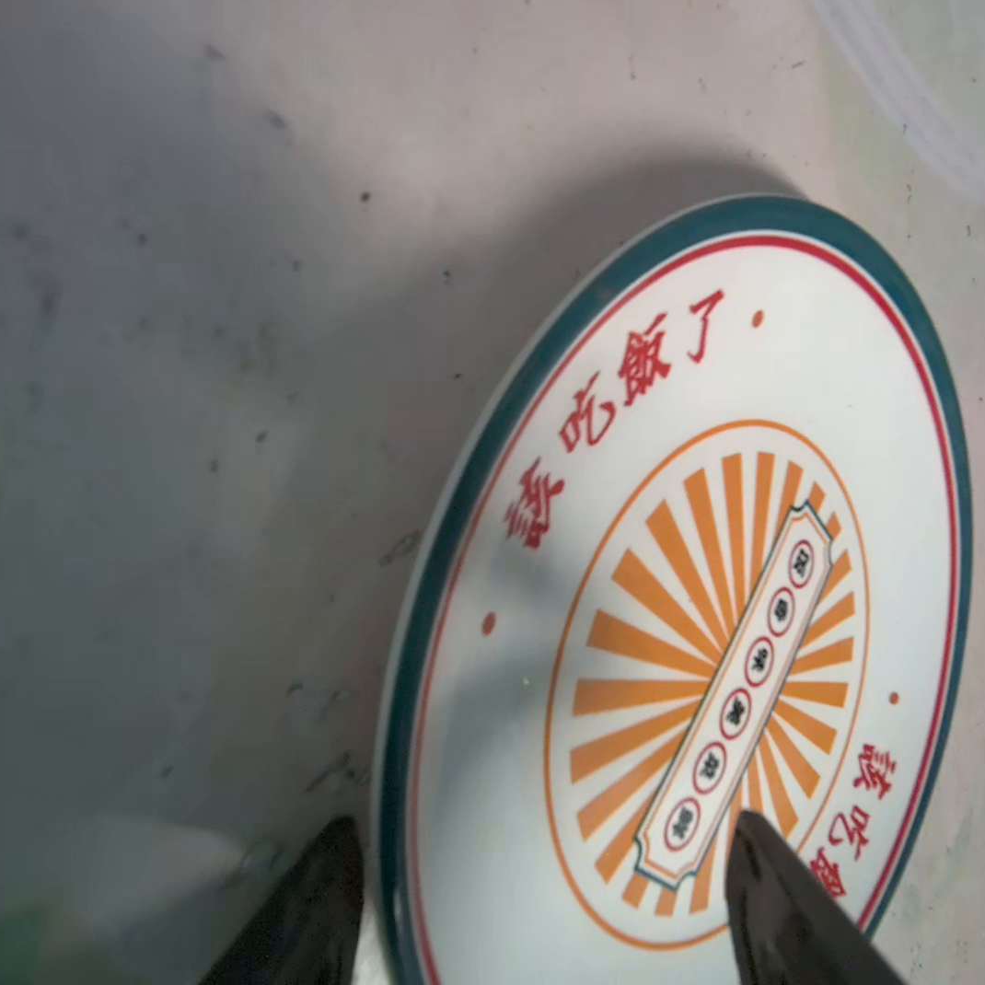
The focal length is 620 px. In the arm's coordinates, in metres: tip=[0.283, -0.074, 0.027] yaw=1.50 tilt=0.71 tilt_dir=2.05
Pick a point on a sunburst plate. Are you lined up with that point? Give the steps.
Sunburst plate: pixel (636, 378)
Spot straight below the gripper: (493, 804)
Offset right in the picture ≈ 0.027 m
Offset up in the picture ≈ 0.065 m
Picture right, in the arm's axes = (cos(yaw), sin(yaw)) = (cos(1.50), sin(1.50)) = (0.071, 0.997)
Picture up, in the arm's axes = (-sin(yaw), cos(yaw)) = (-0.997, 0.071)
Move = offset right × picture right + offset up × picture up = 0.027 × (0.071, 0.997) + 0.065 × (-0.997, 0.071) = (-0.063, 0.032) m
New position = tip + move = (0.283, -0.074) + (-0.063, 0.032) = (0.220, -0.042) m
Distance to move = √((-0.063)² + 0.032²) = 0.071 m
Lined up (within 0.02 m)? 0.071 ≥ 0.02, so no
